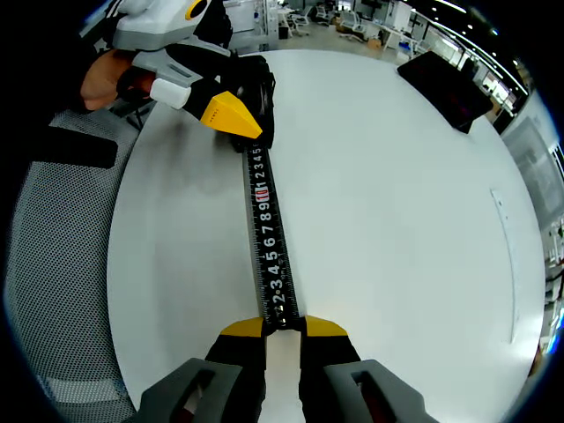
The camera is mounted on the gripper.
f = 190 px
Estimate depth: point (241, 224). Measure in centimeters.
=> 15.4 cm
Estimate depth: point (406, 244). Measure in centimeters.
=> 14.6 cm
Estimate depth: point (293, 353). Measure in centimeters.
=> 11.7 cm
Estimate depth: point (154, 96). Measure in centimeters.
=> 9.2 cm
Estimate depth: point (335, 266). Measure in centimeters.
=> 14.1 cm
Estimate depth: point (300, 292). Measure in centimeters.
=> 13.5 cm
